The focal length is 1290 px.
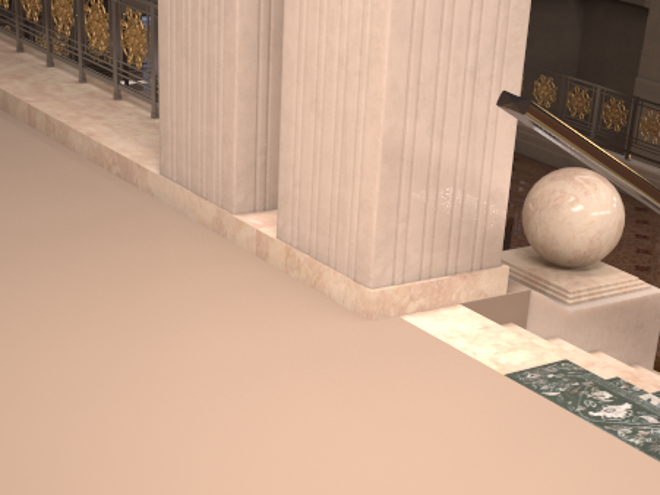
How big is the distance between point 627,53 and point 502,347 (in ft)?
63.5

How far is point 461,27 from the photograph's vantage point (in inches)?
201

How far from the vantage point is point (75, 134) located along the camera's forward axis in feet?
23.8

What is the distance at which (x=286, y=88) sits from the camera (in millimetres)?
5523

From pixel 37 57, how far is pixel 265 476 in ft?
18.2

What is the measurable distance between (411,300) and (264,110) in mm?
1195

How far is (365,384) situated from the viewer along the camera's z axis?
4.64 meters

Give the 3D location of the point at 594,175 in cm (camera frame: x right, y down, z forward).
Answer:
(127, -35, 624)

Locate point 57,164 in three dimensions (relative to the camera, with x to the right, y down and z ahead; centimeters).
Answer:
(-139, -40, 705)

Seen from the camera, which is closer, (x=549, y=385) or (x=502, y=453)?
(x=502, y=453)

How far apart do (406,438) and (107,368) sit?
3.68ft

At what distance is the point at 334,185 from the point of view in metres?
5.33

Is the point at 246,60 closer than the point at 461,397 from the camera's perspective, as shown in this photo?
No

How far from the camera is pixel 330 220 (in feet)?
17.7

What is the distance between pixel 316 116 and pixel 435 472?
185 centimetres

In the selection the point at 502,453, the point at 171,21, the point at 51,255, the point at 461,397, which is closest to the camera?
the point at 502,453

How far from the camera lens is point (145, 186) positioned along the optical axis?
6.68 meters

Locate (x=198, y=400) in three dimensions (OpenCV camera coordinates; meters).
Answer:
(-0.45, 0.52, 4.44)

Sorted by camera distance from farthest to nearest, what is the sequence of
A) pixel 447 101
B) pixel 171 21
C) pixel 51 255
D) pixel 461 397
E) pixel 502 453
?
pixel 171 21 > pixel 51 255 > pixel 447 101 > pixel 461 397 > pixel 502 453

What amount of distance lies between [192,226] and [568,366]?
6.92ft

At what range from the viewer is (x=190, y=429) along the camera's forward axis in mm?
4228

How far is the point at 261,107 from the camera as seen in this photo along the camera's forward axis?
5951mm

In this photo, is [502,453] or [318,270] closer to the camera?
[502,453]
